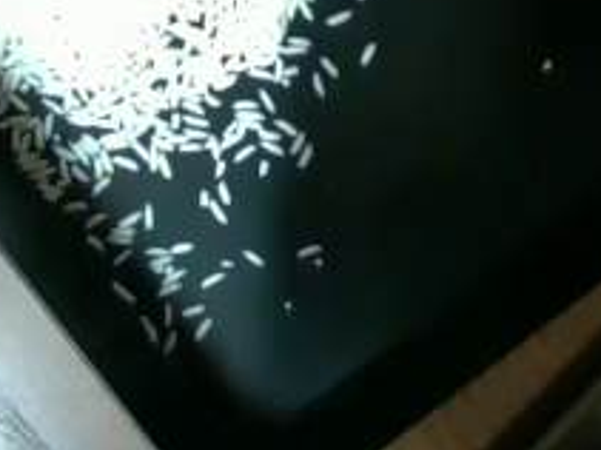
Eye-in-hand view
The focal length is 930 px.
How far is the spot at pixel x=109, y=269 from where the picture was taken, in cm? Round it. 24 centimeters
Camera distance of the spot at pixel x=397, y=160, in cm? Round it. 25 centimeters
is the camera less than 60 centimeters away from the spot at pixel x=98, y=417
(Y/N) Y
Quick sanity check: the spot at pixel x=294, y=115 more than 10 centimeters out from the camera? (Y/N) Y
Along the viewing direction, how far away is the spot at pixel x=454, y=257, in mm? 252 millimeters
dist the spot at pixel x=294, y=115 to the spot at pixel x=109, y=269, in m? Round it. 0.06 meters
